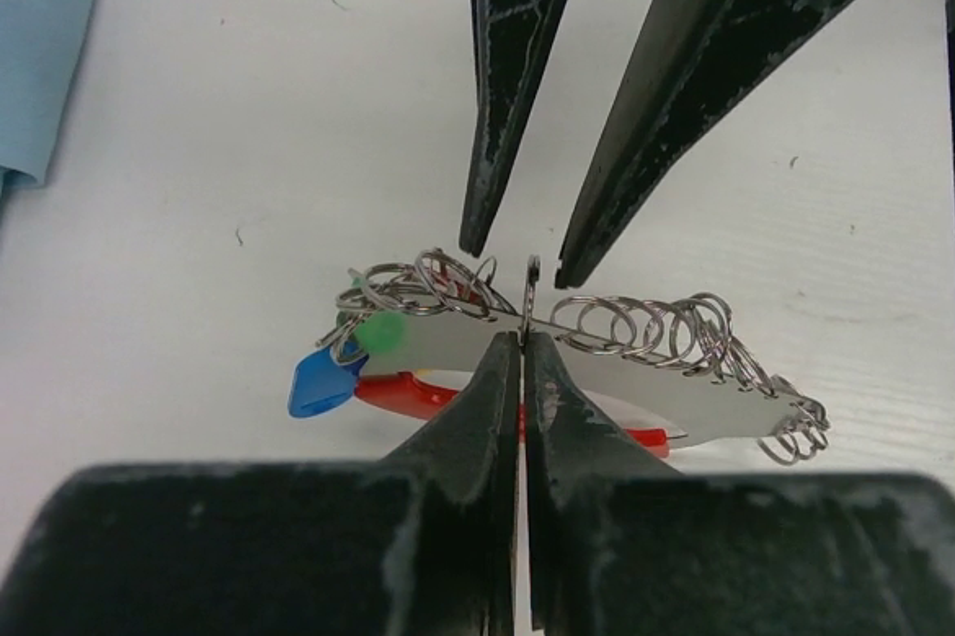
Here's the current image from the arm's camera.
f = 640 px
Along the approach direction, how far is the green tag at (384, 335) past the fingertips? 0.3in
Is my end effector aligned on the blue tag at (322, 384) inside 1in? (Y/N) N
Quick one: lateral offset from the jaws to the green tag at (384, 335)? Left 1.4in
